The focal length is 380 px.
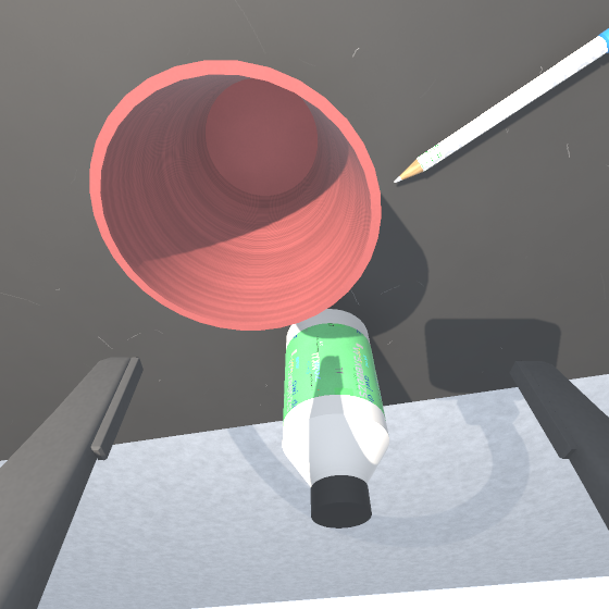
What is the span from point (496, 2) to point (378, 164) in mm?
79

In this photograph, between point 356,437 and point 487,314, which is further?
point 487,314

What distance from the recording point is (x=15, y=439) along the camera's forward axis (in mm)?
362

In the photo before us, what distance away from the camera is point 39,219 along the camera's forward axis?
219 mm

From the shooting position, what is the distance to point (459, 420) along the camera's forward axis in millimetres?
1898

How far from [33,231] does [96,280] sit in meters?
0.04

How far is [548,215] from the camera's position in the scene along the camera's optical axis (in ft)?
0.73

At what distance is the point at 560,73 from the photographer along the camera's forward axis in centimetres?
16.9

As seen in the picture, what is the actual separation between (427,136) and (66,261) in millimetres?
225

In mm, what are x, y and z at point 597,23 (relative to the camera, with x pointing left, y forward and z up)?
(-128, 164, 122)

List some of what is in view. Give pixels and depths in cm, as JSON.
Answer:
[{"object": "bottle", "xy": [333, 415], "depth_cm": 19.7}, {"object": "pencil", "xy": [511, 104], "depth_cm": 17.7}, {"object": "cup", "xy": [235, 195], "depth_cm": 20.0}]

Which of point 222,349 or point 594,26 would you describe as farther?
point 222,349

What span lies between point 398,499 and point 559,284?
8.432 ft

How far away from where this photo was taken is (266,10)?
0.16m

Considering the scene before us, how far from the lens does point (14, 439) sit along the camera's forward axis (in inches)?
14.24

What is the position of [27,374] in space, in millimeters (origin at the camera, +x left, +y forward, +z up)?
(222, 303, -56)

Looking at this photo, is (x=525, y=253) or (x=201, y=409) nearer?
(x=525, y=253)

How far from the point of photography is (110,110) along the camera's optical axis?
184mm
